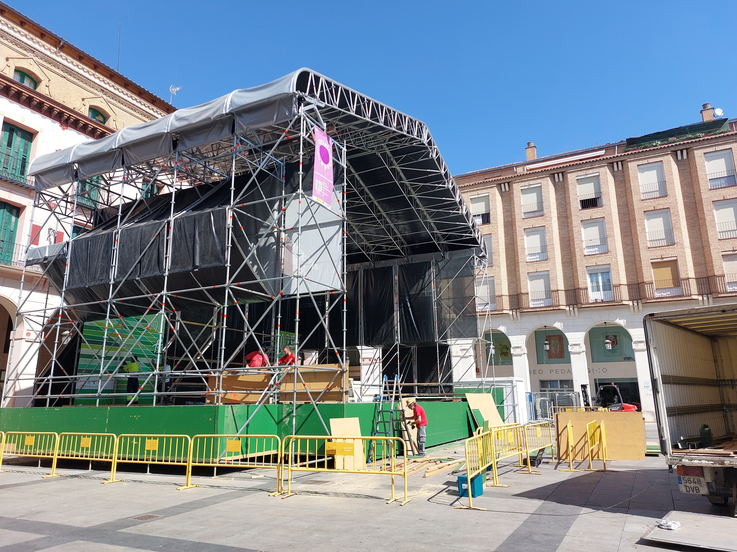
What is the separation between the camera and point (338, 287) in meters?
16.1

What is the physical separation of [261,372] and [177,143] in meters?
8.00

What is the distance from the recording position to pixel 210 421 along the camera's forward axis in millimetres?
12648

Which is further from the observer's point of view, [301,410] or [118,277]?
[118,277]

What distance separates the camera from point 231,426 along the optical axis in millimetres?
12781

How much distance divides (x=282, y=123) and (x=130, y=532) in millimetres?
11621

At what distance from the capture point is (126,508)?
8.50m

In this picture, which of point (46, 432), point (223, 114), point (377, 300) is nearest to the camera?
point (46, 432)

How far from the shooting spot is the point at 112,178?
1988 cm

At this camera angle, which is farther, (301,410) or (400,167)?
(400,167)

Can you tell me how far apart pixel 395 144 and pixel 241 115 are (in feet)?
19.2

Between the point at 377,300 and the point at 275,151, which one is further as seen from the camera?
the point at 377,300

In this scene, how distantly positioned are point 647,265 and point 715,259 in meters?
3.59

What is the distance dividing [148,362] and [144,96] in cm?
1635

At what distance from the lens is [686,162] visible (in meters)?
33.5

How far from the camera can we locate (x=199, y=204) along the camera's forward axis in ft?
56.0

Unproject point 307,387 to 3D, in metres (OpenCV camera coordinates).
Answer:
(-1.65, 3.01, 14.37)

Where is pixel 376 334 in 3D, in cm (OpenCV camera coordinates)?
(41, 292, 2658)

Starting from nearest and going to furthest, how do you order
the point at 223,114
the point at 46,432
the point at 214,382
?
the point at 46,432 < the point at 223,114 < the point at 214,382

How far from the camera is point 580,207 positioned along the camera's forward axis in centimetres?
3569

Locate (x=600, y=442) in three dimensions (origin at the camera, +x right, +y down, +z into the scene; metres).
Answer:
(5.63, 4.03, 12.91)

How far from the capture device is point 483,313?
37.1 m

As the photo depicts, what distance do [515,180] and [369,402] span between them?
27.6m
